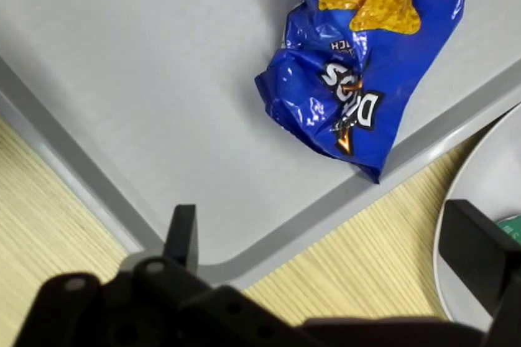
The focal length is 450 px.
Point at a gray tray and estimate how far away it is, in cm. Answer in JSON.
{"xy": [112, 44], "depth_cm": 30.0}
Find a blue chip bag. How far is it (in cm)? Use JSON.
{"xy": [369, 27], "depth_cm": 24.3}
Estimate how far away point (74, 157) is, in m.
0.311
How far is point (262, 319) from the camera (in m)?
0.086
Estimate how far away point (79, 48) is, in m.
0.299
